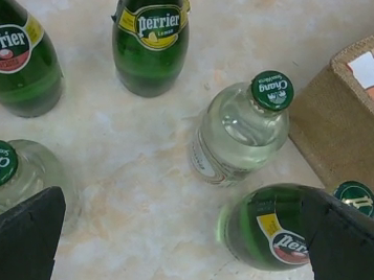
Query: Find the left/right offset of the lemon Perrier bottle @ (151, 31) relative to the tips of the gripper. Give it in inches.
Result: Left: 1 in
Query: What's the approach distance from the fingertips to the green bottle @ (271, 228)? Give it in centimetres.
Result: Approx. 6 cm
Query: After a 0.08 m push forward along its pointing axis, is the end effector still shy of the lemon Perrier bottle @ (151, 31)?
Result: Yes
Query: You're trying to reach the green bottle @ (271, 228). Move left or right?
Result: Right
